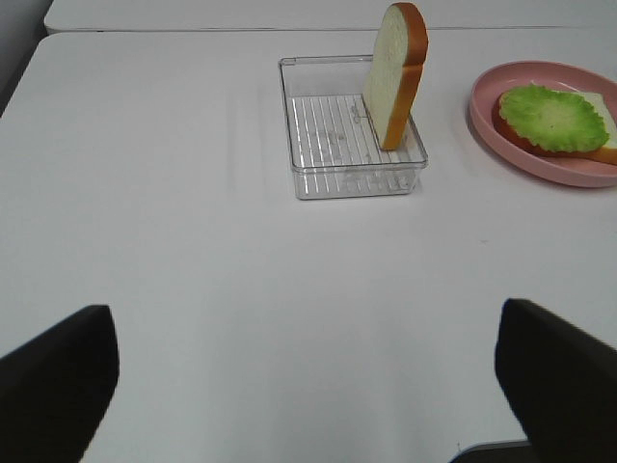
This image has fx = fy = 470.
Operator: In the actual world, point (568, 301) is how far from point (319, 281)?
Robot: 21.3 cm
Operator: If I'm looking through this camera, how far away is point (343, 373)?
Robot: 36.2 cm
Operator: How far back from the lens is point (319, 281)?
Robot: 41.7 cm
Operator: How much farther away does point (109, 65) sit than point (550, 195)?
Robot: 13.2 cm
Operator: What's the depth to point (217, 290)?
Robot: 40.7 cm
Operator: Say the depth of point (436, 291).
Robot: 41.4 cm
Operator: From where this photo was taken, how far away is point (568, 301)?
Robot: 41.1 cm
Operator: I'm wondering how far point (343, 373) is from point (109, 65).
Robot: 49.9 cm
